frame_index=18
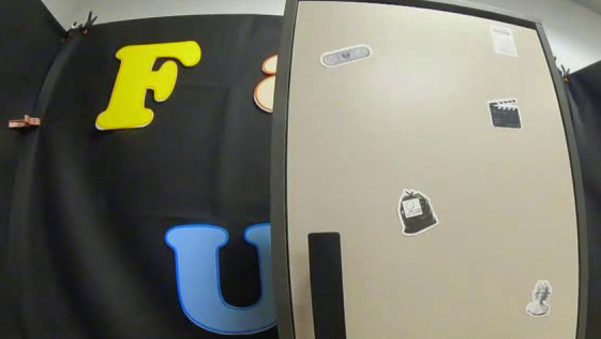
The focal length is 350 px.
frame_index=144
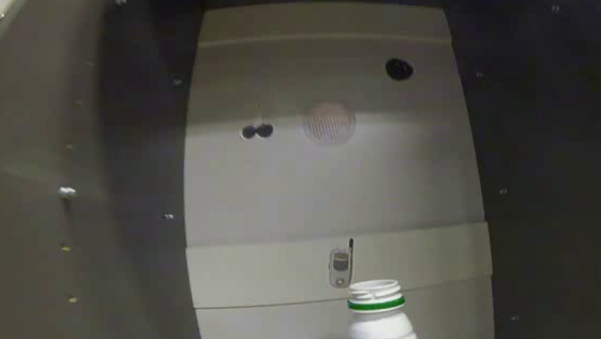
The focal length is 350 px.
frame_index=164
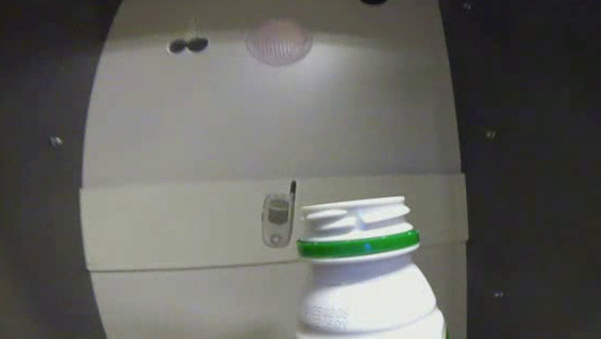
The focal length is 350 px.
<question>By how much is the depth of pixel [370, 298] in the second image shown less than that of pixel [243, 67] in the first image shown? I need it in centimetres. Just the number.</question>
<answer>77.1</answer>
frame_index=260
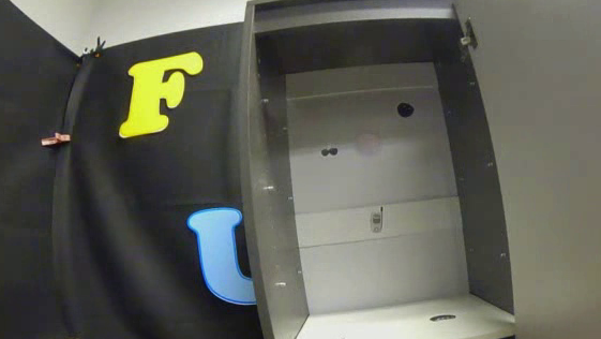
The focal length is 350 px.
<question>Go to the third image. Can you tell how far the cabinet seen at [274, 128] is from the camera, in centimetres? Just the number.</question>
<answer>29.2</answer>
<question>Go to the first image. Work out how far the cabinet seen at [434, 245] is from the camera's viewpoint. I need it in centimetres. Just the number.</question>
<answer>32.6</answer>
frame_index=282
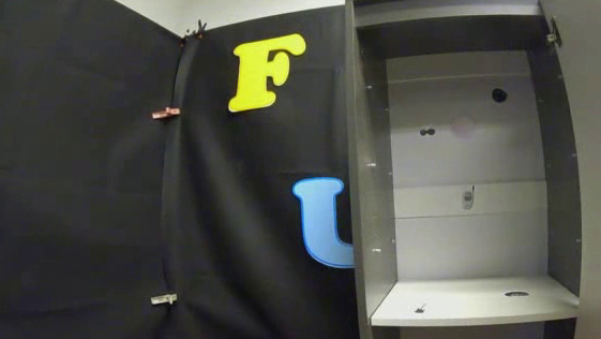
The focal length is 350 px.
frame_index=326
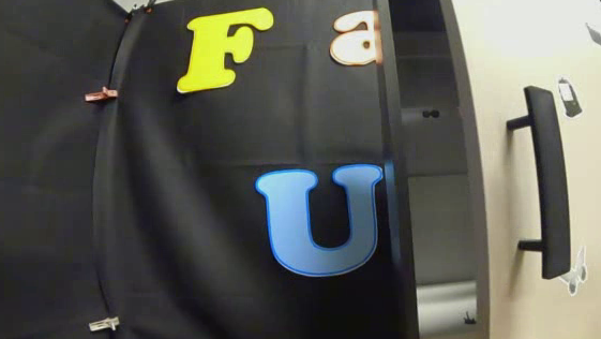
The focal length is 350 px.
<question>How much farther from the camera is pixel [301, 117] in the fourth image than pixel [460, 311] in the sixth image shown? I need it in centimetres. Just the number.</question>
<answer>36.2</answer>
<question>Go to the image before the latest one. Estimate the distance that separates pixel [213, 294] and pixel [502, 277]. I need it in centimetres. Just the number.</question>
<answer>94.5</answer>
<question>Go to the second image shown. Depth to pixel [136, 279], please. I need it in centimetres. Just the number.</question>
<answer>23.8</answer>
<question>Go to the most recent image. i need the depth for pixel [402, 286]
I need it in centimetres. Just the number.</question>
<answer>36.9</answer>
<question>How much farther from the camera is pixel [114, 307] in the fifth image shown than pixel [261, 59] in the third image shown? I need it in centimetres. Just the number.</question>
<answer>60.1</answer>
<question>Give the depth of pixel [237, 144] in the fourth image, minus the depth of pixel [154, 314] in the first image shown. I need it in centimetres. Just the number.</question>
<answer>27.0</answer>
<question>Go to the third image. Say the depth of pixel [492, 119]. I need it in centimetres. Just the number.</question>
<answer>26.9</answer>
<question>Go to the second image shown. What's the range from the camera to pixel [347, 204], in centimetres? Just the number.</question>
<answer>37.9</answer>
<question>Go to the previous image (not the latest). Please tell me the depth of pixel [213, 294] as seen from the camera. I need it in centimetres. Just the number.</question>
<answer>112.9</answer>
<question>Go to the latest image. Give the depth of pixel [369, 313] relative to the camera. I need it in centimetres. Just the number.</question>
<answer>79.3</answer>
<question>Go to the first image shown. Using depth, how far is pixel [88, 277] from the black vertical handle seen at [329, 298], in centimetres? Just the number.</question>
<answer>76.2</answer>
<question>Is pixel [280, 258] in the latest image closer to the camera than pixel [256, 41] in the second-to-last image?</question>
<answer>yep</answer>
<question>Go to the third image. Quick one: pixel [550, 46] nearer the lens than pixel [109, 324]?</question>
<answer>yep</answer>
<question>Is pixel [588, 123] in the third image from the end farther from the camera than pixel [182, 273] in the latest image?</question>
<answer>nope</answer>
